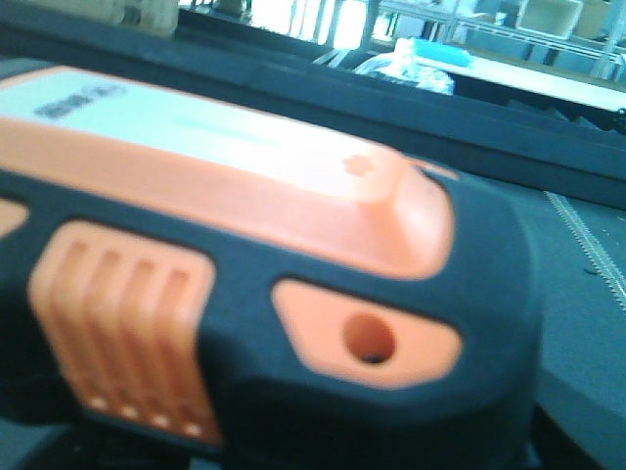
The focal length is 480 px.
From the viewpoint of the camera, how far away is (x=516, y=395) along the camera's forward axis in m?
0.057

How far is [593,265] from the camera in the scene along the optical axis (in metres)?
0.518

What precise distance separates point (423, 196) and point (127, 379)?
0.160 feet

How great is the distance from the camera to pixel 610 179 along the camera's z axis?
674 millimetres

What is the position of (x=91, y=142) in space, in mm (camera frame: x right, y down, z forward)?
(-32, -12, 72)

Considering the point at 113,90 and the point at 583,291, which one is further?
the point at 583,291

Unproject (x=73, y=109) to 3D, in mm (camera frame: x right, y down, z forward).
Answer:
(-39, -18, 81)

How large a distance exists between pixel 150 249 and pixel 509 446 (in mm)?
51

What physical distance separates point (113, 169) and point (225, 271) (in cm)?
2.3

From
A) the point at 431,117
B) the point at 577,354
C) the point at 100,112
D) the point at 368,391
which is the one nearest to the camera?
the point at 368,391

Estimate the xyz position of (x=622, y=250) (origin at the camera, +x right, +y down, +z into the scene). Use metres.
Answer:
(0.362, 0.034, 0.569)

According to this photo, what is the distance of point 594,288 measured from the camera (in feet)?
1.555

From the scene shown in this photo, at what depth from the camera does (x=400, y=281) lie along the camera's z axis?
61 mm

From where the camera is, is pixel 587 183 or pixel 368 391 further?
pixel 587 183

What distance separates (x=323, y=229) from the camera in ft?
0.216

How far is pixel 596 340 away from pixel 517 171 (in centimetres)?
34.1

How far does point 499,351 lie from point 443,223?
2.0cm

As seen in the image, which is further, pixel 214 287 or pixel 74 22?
pixel 74 22

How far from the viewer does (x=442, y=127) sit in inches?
26.84

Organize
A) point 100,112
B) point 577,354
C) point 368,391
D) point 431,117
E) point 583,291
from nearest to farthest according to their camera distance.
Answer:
point 368,391 < point 100,112 < point 577,354 < point 583,291 < point 431,117

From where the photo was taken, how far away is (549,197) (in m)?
0.678

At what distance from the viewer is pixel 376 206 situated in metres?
0.071
